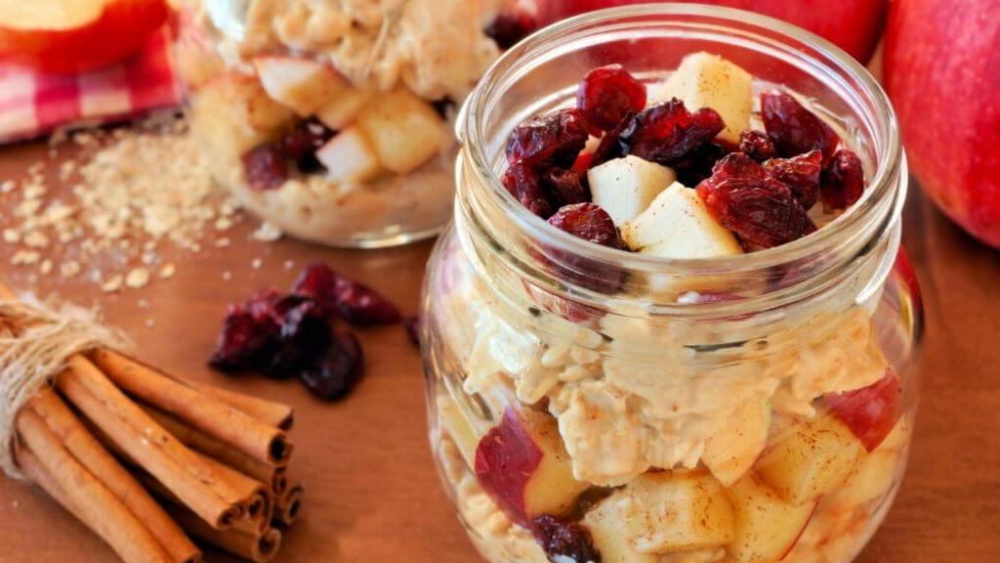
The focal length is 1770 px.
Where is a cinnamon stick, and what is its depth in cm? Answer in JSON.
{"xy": [194, 408], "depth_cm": 32.0}
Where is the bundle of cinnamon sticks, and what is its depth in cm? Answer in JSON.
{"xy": [161, 459], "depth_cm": 31.0}
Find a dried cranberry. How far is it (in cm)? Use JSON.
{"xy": [753, 202], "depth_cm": 25.8}
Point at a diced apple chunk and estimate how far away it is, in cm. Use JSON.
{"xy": [679, 229], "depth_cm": 26.0}
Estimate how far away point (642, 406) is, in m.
0.262
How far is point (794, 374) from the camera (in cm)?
26.5
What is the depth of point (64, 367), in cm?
32.3
